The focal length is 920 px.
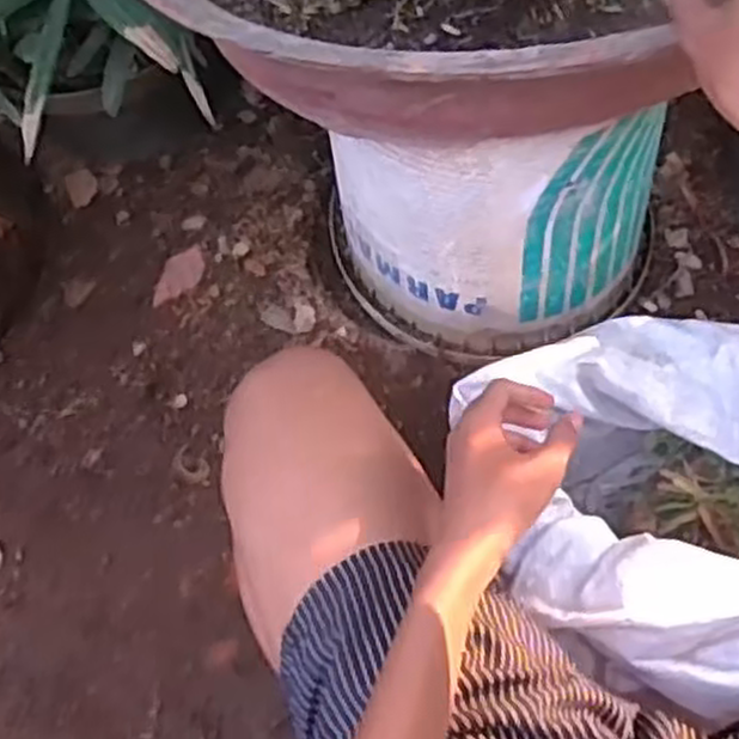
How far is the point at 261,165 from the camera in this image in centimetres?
99.2

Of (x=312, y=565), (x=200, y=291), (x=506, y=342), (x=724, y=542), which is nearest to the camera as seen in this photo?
(x=312, y=565)

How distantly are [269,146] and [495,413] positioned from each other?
0.53 meters

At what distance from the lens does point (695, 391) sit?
723 millimetres

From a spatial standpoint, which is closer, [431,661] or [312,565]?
[431,661]

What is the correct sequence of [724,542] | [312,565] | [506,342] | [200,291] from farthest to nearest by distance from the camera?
[200,291] > [506,342] > [724,542] > [312,565]

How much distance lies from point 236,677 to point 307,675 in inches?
10.15

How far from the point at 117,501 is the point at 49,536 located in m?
0.06

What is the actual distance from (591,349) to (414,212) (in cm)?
18.8

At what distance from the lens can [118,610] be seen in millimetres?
857

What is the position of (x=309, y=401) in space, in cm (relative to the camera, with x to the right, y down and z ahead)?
(-4.1, 2.0, 67.1)

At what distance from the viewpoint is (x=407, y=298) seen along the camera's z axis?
821 millimetres

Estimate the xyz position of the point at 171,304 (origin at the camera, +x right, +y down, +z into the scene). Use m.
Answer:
(-0.199, -0.070, 0.952)

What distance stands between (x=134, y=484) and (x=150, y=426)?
0.06m

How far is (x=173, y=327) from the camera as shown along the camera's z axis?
37.15 inches

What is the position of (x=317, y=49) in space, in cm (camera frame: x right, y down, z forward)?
(-2.6, -16.2, 44.8)

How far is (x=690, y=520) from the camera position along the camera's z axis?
719 mm

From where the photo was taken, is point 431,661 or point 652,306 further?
point 652,306

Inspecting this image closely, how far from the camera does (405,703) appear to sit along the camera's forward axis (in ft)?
1.55

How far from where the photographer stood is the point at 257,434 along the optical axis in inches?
26.22

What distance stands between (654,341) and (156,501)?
0.47 m

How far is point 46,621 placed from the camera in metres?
0.85

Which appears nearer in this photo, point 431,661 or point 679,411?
point 431,661
